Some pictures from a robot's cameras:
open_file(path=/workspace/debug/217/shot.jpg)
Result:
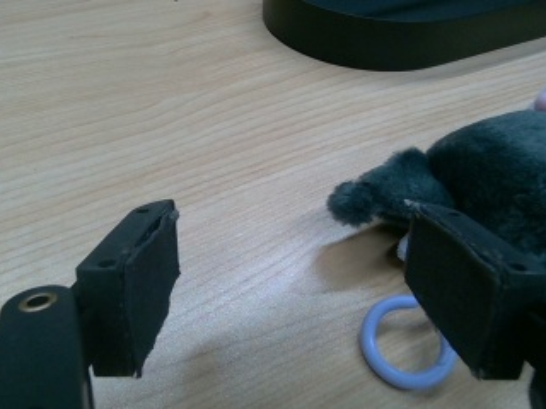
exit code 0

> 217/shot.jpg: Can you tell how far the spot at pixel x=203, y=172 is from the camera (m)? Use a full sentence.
Looking through the camera, the spot at pixel x=203, y=172 is about 0.169 m away.
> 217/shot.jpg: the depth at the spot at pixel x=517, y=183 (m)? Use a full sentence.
Looking through the camera, the spot at pixel x=517, y=183 is about 0.114 m away.
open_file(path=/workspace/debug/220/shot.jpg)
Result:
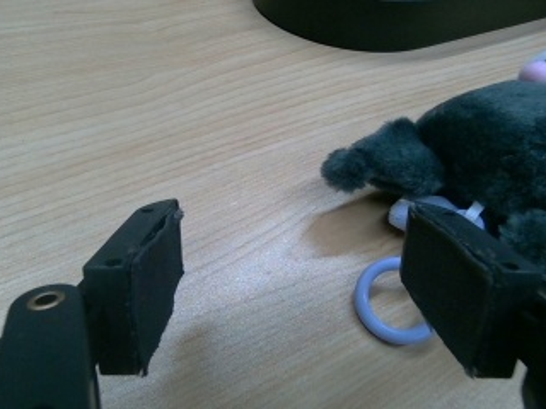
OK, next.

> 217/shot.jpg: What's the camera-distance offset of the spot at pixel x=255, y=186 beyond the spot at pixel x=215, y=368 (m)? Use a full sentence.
The distance from the camera to the spot at pixel x=255, y=186 exceeds that to the spot at pixel x=215, y=368 by 0.050 m.
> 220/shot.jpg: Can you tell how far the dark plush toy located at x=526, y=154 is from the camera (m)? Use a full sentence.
The distance from the camera to the dark plush toy located at x=526, y=154 is 0.114 m.
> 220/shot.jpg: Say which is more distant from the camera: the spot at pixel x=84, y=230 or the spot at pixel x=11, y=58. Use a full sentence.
Of the pair the spot at pixel x=84, y=230 and the spot at pixel x=11, y=58, the one farther out is the spot at pixel x=11, y=58.
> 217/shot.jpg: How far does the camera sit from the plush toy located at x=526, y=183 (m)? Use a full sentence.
The plush toy located at x=526, y=183 is at a depth of 0.112 m.
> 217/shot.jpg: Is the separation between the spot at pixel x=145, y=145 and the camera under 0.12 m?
no
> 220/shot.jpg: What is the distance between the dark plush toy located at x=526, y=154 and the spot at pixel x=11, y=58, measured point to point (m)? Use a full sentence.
The real-world distance between the dark plush toy located at x=526, y=154 and the spot at pixel x=11, y=58 is approximately 0.246 m.
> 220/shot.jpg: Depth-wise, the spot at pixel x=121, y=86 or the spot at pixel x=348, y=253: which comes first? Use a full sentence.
Of the spot at pixel x=121, y=86 and the spot at pixel x=348, y=253, nearest the camera position is the spot at pixel x=348, y=253.
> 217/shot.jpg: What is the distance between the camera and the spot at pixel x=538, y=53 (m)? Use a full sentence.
The camera is separated from the spot at pixel x=538, y=53 by 0.255 m.
